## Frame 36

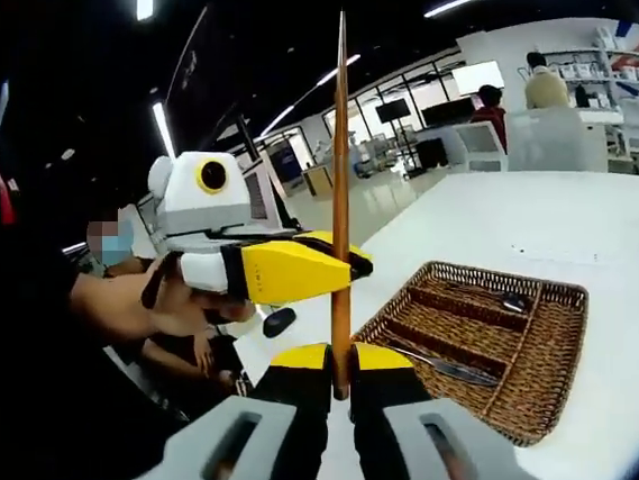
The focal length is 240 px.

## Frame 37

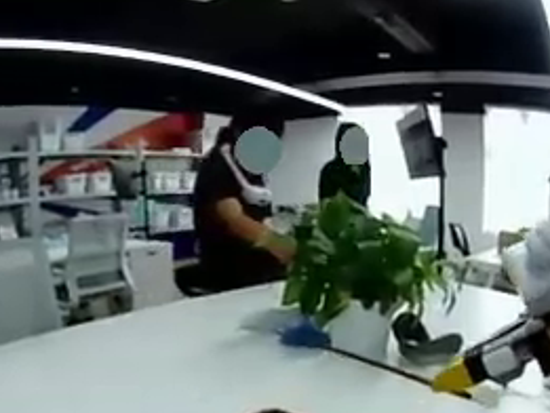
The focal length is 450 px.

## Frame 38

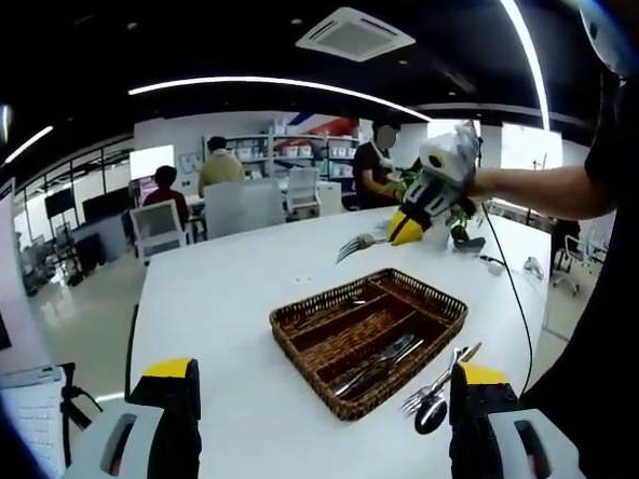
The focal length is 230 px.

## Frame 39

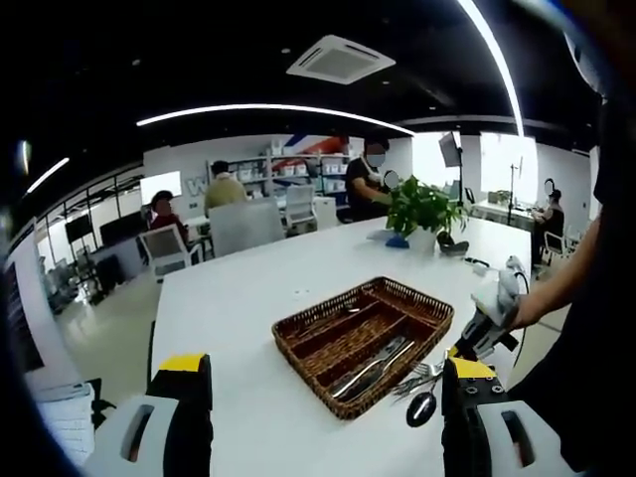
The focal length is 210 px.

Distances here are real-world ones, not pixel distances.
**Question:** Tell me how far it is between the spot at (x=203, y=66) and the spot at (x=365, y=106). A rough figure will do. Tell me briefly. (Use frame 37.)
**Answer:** About 264cm.

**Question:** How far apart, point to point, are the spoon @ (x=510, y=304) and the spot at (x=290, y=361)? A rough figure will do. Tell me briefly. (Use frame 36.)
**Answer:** The distance is about 41cm.

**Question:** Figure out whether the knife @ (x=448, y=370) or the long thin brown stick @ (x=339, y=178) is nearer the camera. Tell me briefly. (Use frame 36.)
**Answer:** The nearer one is the long thin brown stick.

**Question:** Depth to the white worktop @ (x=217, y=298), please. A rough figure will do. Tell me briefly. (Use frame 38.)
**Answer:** Depth: 55cm.

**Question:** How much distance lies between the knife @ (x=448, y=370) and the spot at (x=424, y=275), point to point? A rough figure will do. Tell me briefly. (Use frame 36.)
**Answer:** Close to 23cm.

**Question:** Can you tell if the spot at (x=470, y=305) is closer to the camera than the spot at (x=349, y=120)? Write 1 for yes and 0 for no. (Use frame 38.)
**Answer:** 1

